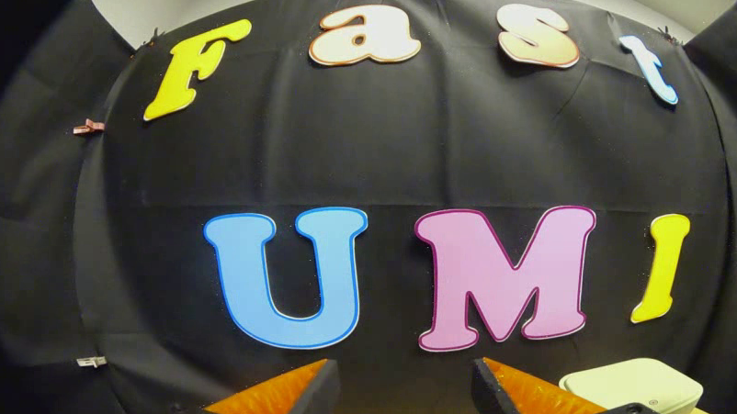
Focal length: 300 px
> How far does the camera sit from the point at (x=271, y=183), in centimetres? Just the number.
51.3
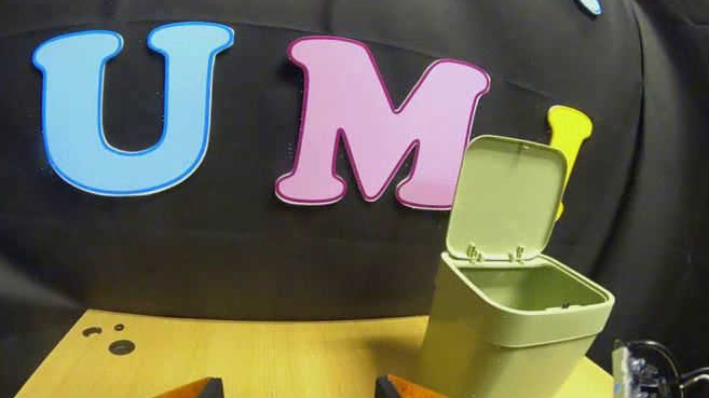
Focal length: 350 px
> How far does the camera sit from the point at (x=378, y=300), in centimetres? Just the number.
67.0
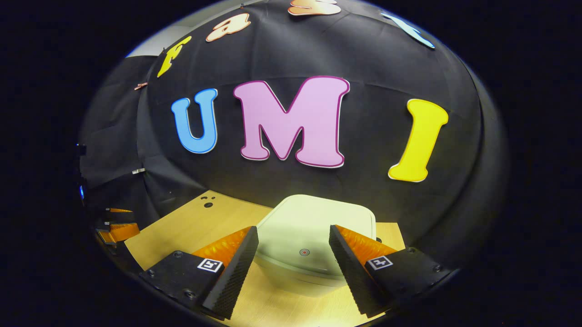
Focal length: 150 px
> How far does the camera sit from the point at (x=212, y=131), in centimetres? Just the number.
48.4
